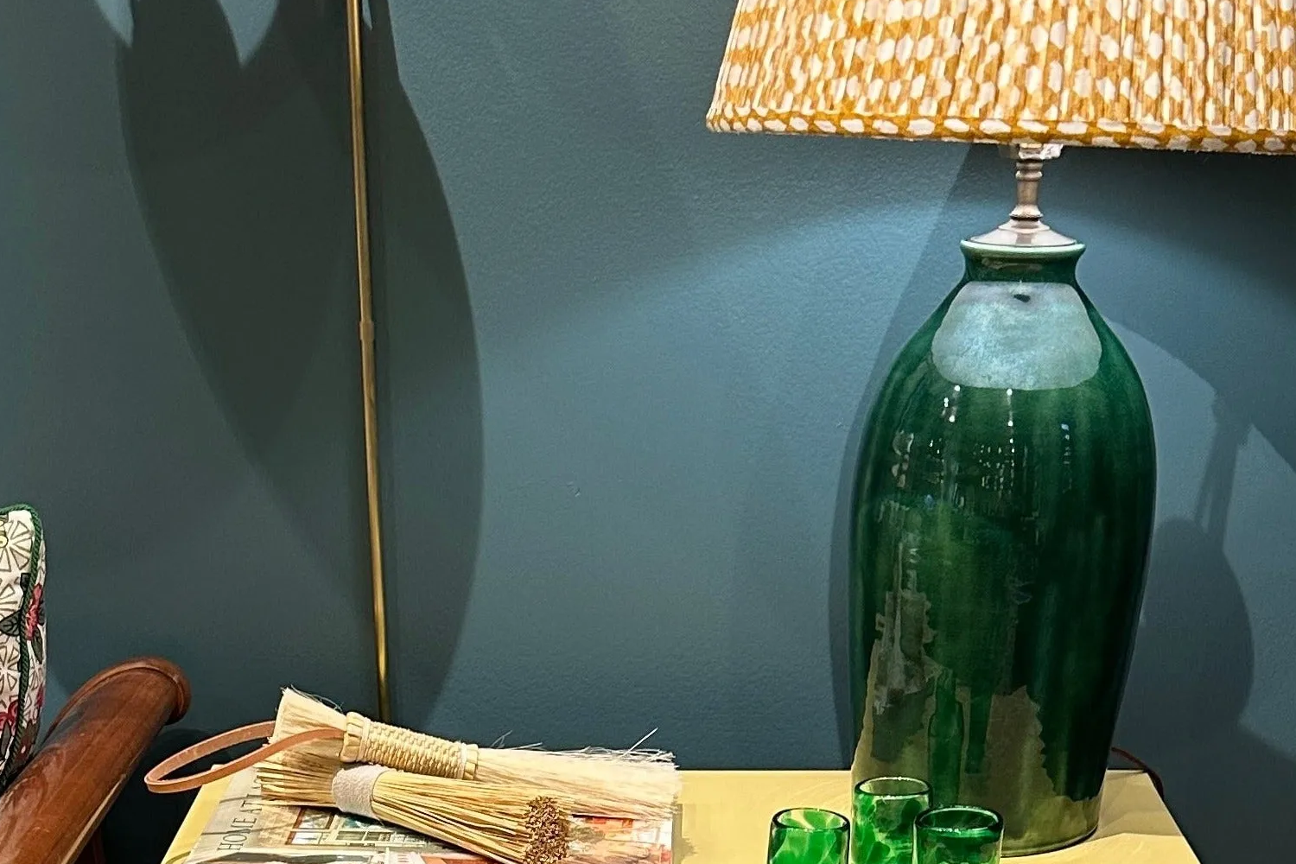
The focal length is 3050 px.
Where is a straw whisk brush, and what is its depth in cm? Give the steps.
Location: (481, 765)
Endpoints: (278, 728), (676, 795)
Size in pixels = √((676 - 278)² + (795 - 728)²) = 404 px
Real size ≈ 22.9 cm
Depth = focal length · real size / size in pixels = 3050 · 22.9 / 404 = 172.9 cm
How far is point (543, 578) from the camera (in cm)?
195.2
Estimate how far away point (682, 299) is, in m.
1.88
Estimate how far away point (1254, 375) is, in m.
1.89
